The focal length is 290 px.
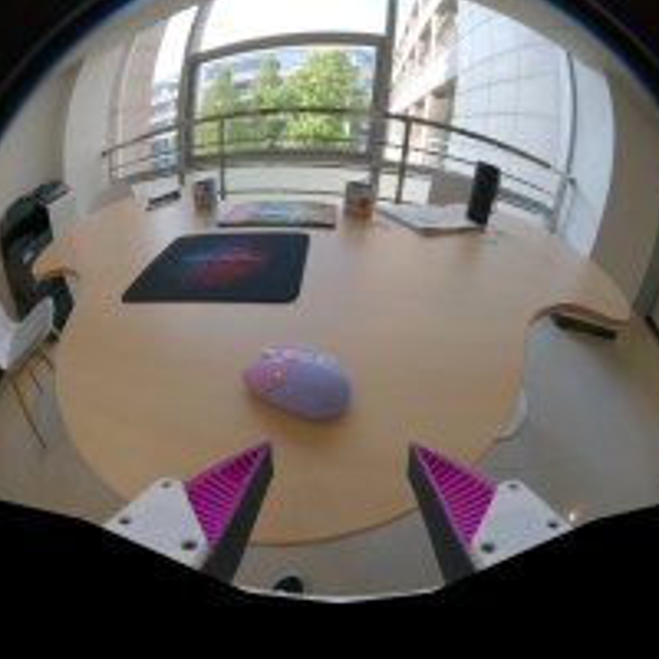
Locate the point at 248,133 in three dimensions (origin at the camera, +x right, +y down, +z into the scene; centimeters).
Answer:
(-59.7, -143.0, 167.2)

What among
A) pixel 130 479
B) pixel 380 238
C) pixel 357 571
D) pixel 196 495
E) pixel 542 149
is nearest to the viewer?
pixel 196 495

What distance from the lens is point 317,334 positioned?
1.091 ft

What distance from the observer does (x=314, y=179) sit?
188.4 centimetres

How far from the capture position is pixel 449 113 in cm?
154.0

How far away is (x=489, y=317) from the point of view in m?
0.385

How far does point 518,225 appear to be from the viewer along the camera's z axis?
3.038ft

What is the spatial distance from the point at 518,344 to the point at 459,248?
0.319 metres

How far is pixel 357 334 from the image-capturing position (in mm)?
336

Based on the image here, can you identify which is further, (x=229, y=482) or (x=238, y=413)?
(x=238, y=413)

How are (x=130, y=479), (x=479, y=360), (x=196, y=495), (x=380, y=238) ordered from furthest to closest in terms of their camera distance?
(x=380, y=238), (x=479, y=360), (x=130, y=479), (x=196, y=495)

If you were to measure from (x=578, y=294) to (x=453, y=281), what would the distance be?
0.409 metres

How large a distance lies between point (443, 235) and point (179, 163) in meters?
2.210

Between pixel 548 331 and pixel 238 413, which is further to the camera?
pixel 548 331

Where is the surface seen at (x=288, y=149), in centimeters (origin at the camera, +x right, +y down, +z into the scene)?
(-30.6, -129.5, 176.9)

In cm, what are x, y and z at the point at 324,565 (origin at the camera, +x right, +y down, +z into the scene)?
(-2.3, 71.3, 65.5)

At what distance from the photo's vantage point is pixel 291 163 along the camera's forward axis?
1.814 m

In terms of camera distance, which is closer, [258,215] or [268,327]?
[268,327]

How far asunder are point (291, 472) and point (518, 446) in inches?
47.76

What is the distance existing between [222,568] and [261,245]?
51.7 cm

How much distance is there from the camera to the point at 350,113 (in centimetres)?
151.0

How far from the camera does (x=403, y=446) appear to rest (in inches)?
8.93

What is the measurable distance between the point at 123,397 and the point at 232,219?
511 mm
